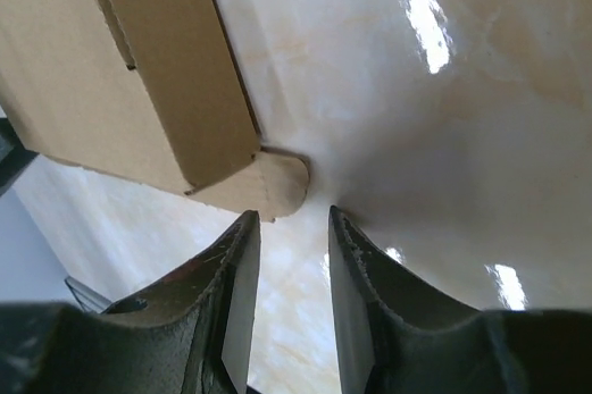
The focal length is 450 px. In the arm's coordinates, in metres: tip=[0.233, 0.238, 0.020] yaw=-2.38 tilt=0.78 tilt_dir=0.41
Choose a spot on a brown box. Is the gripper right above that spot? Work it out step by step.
Brown box: at (77, 1)
Going straight down, the gripper lands at: (314, 199)
Error right in the picture ≈ -0.062 m
Error up in the picture ≈ 0.062 m
Picture right, in the arm's axes = (cos(yaw), sin(yaw)) = (cos(-2.38), sin(-2.38)) = (-0.724, -0.690)
Picture up, in the arm's axes = (-sin(yaw), cos(yaw)) = (0.690, -0.724)
Move = error right × picture right + error up × picture up = -0.062 × (-0.724, -0.690) + 0.062 × (0.690, -0.724) = (0.088, -0.002) m
New position = tip + move = (0.233, 0.238) + (0.088, -0.002) = (0.321, 0.236) m
Distance to move = √(0.088² + (-0.002)²) = 0.088 m
Lined up (within 0.02 m)? 0.088 ≥ 0.02, so no
